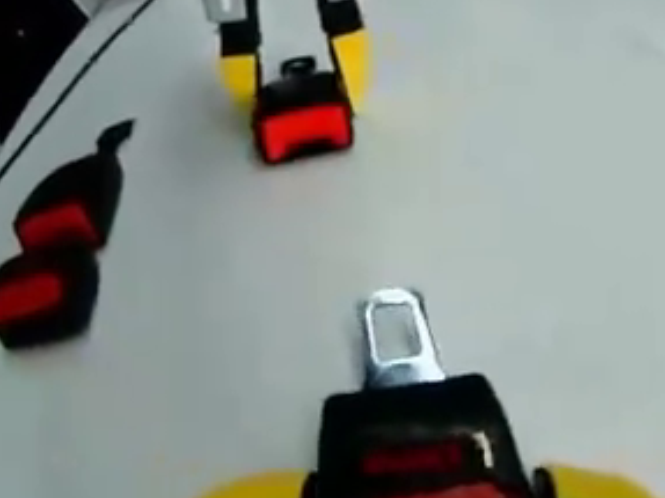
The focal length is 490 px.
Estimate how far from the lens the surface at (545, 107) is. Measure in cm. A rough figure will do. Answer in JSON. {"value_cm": 27}
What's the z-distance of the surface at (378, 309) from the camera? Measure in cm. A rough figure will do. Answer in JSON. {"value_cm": 17}
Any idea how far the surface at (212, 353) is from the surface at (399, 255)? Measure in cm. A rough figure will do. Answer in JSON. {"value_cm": 8}
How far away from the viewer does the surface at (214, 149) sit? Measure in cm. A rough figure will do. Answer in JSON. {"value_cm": 29}
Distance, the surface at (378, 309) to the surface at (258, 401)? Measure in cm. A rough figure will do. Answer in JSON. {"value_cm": 5}
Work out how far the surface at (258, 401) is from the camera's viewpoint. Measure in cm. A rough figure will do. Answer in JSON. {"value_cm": 15}
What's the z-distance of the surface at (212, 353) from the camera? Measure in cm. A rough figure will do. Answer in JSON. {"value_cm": 17}
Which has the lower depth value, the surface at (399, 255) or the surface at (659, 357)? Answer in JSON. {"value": "surface at (659, 357)"}
